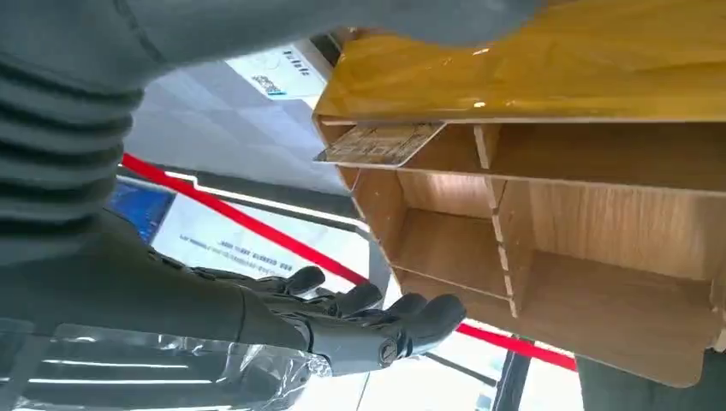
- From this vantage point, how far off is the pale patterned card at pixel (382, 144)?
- 17.1 cm
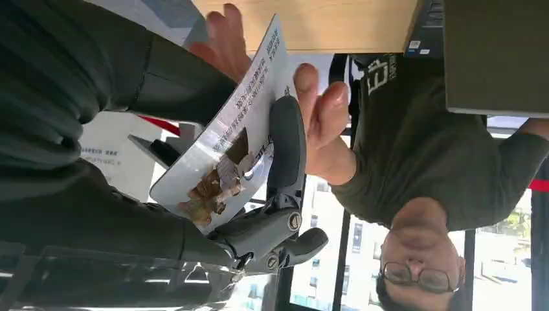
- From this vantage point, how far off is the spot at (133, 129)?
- 319.5 cm
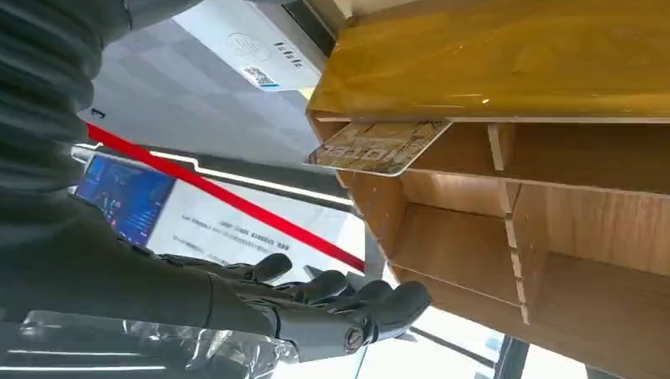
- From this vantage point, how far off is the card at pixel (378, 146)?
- 15.5 cm
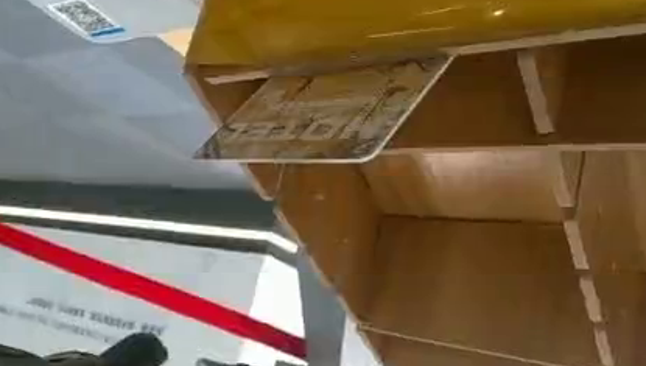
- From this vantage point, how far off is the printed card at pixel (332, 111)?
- 16.2 cm
